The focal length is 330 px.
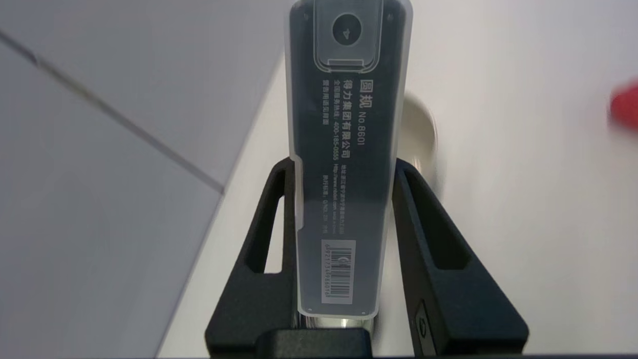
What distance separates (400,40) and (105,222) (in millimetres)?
293

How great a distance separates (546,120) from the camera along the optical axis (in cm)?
30.0

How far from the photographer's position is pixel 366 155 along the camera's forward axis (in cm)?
10.9

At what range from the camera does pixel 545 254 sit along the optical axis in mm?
260

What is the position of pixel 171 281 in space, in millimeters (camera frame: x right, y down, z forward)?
(-159, 110, 352)

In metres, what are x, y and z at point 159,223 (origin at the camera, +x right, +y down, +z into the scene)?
(-0.161, 0.045, 0.330)

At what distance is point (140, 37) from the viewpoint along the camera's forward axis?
268 mm

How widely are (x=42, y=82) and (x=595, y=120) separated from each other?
1.425ft

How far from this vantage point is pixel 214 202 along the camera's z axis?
0.390m

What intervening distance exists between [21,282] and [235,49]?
28.7 centimetres

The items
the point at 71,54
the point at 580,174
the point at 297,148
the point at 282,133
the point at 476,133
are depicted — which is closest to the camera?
the point at 297,148

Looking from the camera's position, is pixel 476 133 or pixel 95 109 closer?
pixel 95 109

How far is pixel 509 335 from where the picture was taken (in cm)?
6.4

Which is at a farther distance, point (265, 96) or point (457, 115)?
point (265, 96)

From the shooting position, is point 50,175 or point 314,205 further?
point 50,175

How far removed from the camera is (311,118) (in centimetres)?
10.3

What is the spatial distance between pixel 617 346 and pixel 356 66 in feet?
0.884

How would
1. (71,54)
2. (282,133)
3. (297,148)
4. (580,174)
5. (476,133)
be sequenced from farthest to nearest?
(282,133), (476,133), (580,174), (71,54), (297,148)

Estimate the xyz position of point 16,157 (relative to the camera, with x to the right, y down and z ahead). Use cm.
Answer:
(-20.9, -1.5, 22.1)

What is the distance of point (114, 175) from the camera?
28.2 centimetres

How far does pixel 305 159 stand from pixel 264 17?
1.183ft

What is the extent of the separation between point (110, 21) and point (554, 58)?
0.394 metres

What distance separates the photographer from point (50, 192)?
0.243 m
